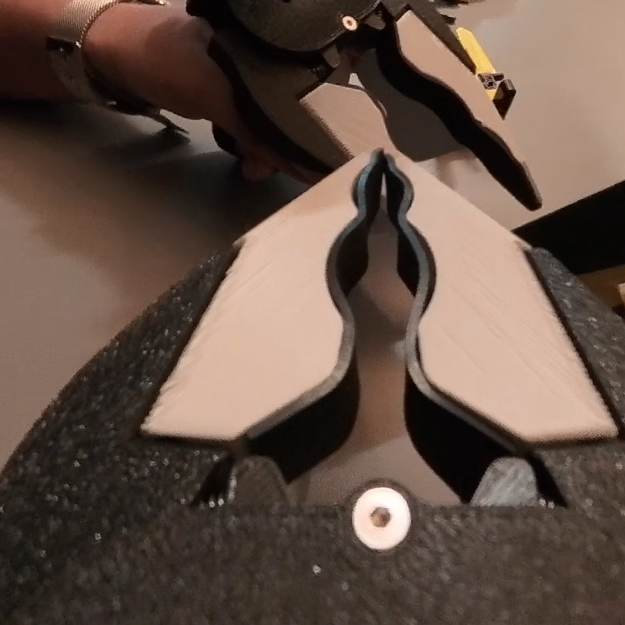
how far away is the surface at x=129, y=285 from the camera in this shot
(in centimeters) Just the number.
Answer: 23.6
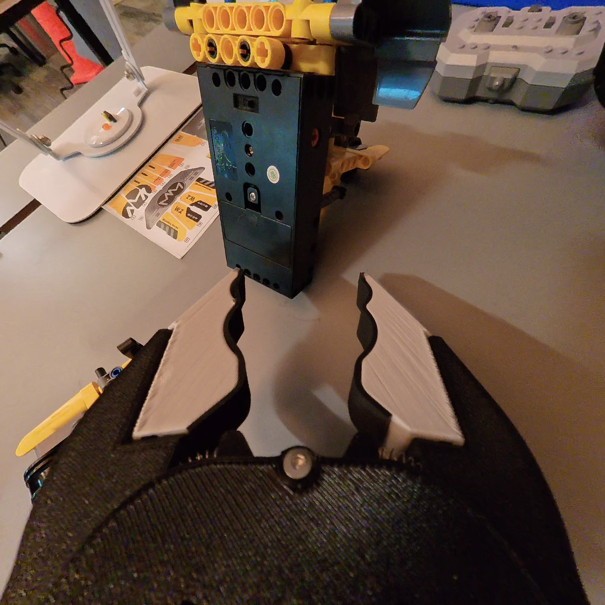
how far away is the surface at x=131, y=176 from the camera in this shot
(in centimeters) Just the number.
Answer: 26.7
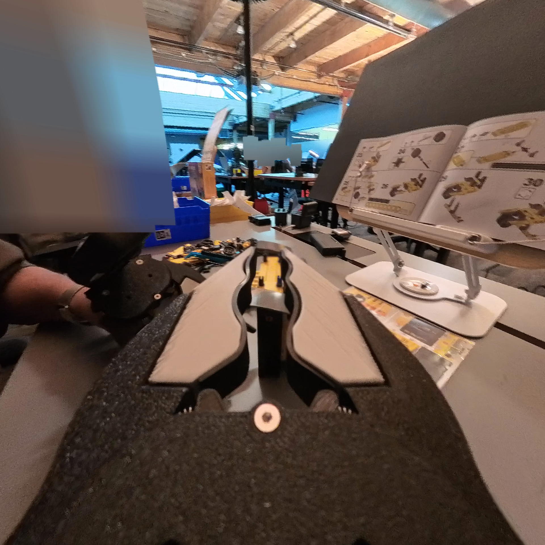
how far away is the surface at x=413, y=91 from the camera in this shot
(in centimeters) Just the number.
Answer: 36.3
